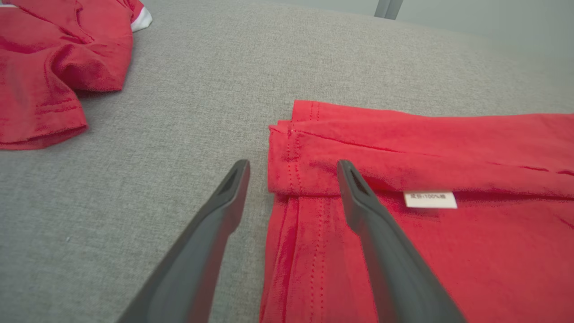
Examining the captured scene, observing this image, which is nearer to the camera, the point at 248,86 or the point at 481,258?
the point at 481,258

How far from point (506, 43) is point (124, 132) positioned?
0.511 meters

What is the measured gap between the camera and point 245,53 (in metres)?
0.219

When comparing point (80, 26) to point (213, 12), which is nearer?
point (80, 26)

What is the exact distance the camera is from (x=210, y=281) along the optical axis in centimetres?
6.5

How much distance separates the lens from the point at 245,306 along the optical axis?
0.105 meters

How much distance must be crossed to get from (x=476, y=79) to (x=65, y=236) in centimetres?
36.5

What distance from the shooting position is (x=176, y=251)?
61 millimetres

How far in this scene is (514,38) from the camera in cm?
63.1

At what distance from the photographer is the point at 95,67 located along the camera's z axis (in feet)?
0.499

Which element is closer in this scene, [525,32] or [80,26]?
[80,26]

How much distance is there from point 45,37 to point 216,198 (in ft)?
0.688

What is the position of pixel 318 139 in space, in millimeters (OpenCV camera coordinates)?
(18, -8, 124)

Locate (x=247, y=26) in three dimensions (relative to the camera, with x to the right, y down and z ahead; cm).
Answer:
(-4.6, -15.4, 26.2)

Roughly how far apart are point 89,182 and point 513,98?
36.7cm

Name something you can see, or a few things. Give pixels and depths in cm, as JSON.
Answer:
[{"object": "small white label", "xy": [429, 200], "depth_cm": 12.0}]

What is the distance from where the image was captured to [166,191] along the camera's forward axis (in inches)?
5.10

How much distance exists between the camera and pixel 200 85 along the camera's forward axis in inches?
7.23
